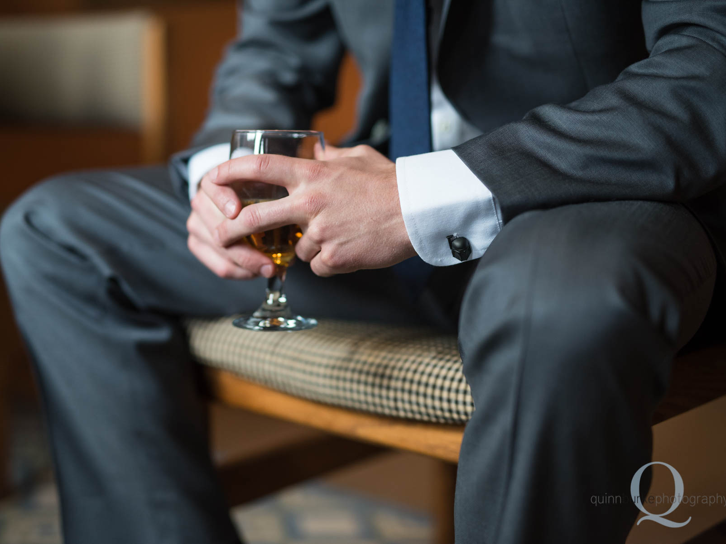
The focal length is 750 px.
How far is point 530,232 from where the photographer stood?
0.47 m

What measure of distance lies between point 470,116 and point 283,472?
53cm

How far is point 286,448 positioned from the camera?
1.01 meters

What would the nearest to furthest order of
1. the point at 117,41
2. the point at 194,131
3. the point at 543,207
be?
the point at 543,207 → the point at 117,41 → the point at 194,131

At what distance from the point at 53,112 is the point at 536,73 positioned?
130 centimetres

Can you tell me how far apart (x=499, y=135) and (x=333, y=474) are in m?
1.15

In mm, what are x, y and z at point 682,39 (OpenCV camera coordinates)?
(241, -176, 569)

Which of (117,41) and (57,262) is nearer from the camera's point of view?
(57,262)

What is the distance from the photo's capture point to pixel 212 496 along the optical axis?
30.7 inches

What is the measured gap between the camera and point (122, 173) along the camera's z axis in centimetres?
90

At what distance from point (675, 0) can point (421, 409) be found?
39 cm

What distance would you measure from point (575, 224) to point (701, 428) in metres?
0.28

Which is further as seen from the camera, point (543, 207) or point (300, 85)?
point (300, 85)

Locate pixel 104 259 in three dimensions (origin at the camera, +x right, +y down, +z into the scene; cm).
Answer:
(-27, -1, 78)

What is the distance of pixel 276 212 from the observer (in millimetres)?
559

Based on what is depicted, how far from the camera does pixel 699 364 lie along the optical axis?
2.16 ft

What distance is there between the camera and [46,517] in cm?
131

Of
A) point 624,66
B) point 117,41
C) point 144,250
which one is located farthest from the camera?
point 117,41

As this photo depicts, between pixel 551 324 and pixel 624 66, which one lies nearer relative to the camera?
pixel 551 324

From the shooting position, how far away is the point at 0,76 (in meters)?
1.70

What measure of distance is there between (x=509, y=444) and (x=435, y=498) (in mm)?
690

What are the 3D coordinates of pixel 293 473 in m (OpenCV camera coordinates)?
(-0.09, 0.27, 1.01)

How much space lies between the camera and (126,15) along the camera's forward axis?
160cm
